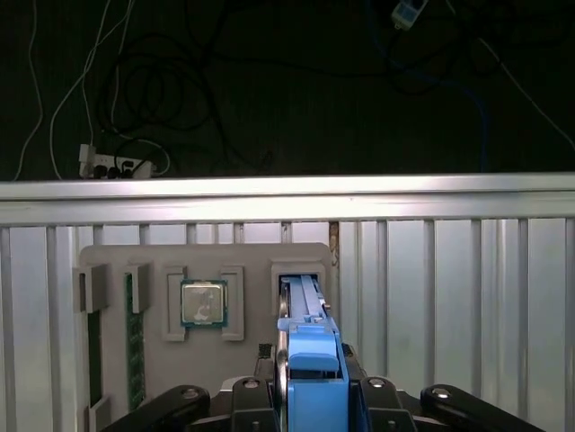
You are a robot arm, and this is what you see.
How much further from the camera does the surface at (359, 136) appear to be than the surface at (432, 207) (inches)? A rough figure will do. Format: JSON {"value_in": 32}
The surface at (264, 82) and the surface at (400, 313): which of them is farther from the lens? Format: JSON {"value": "surface at (264, 82)"}
Seen from the camera, which is farther off, the surface at (475, 272) or the surface at (551, 58)? Format: JSON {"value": "surface at (551, 58)"}
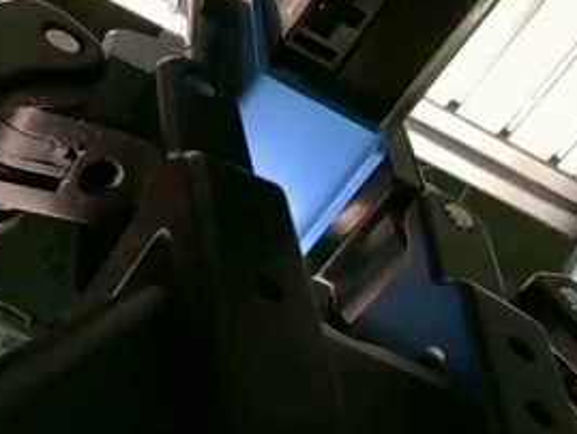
How much further from the camera does the surface at (252, 87) appear to be than the surface at (256, 392) (inches)? A rough figure will do. Format: JSON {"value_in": 2}
The surface at (339, 205) and the surface at (22, 312): which of them is farther from the lens? Format: JSON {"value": "surface at (22, 312)"}
Seen from the camera, which is farther off, the surface at (436, 157) or the surface at (144, 149)? Format: JSON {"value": "surface at (436, 157)"}
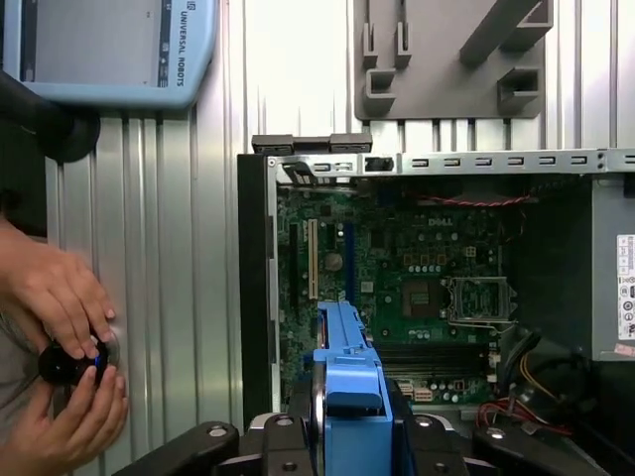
The surface at (440, 444) and the surface at (296, 76): which of them is farther from the lens? Format: JSON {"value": "surface at (296, 76)"}
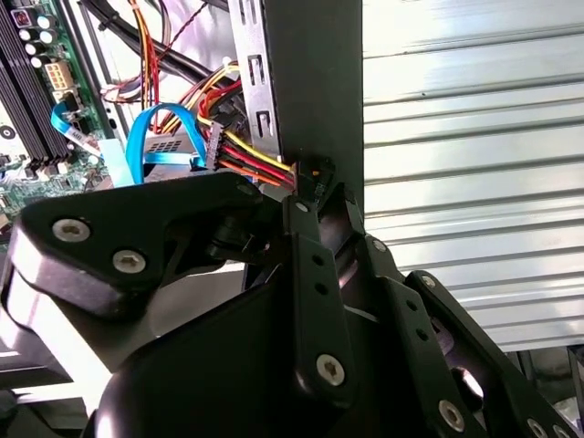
The surface at (387, 28) and the surface at (141, 345): which of them is farther from the lens? Format: JSON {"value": "surface at (387, 28)"}
